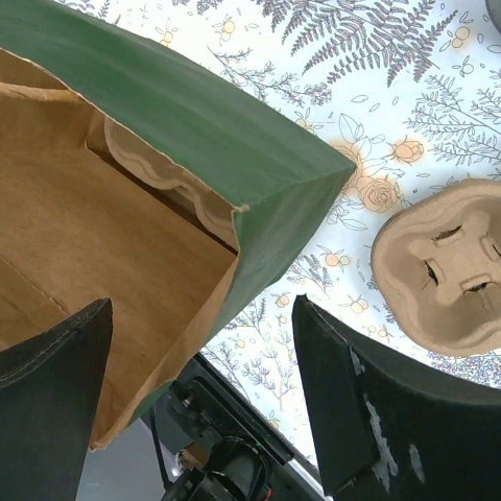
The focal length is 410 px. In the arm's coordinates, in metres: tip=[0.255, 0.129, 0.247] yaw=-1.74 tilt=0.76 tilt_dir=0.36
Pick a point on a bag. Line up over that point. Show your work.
Bag: at (63, 166)
Spot straight below the gripper: (323, 220)
Gap right in the picture ≈ -0.185 m
Gap up in the picture ≈ 0.048 m
Picture right, in the arm's axes = (cos(yaw), sin(yaw)) = (cos(-1.74), sin(-1.74)) = (-0.168, -0.986)
Picture up, in the arm's axes = (-sin(yaw), cos(yaw)) = (0.986, -0.168)
Move = gap right × picture right + gap up × picture up = -0.185 × (-0.168, -0.986) + 0.048 × (0.986, -0.168) = (0.078, 0.174) m
Target = tip + move = (0.255, 0.129) + (0.078, 0.174) = (0.333, 0.303) m
Length of the move = √(0.078² + 0.174²) = 0.191 m
Lined up before moving (within 0.02 m)? 0.191 ≥ 0.02, so no
